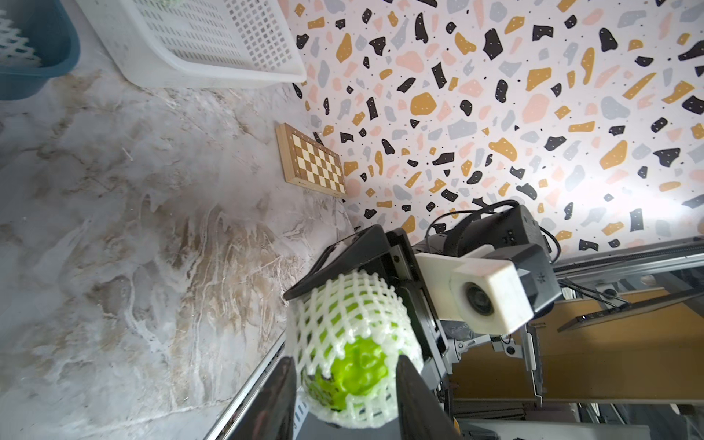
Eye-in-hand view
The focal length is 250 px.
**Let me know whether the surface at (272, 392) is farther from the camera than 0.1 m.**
No.

